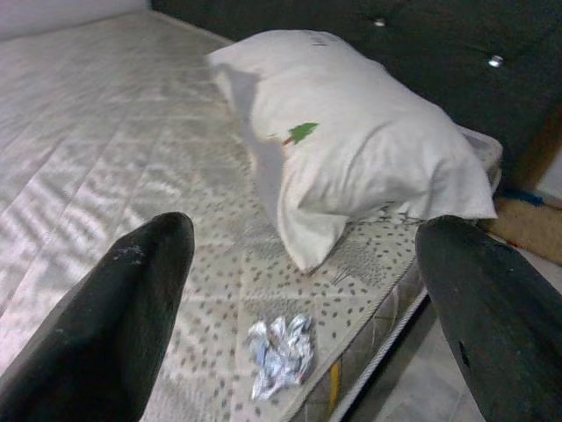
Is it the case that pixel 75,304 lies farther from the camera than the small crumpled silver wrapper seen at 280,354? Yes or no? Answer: No
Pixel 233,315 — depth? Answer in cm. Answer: 44.4 centimetres from the camera.
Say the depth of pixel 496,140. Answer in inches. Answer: That's 30.0 inches.
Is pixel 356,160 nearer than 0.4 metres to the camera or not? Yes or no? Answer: No
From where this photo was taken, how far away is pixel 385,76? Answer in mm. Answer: Around 632 millimetres.
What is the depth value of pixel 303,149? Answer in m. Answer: It's 0.513 metres away.
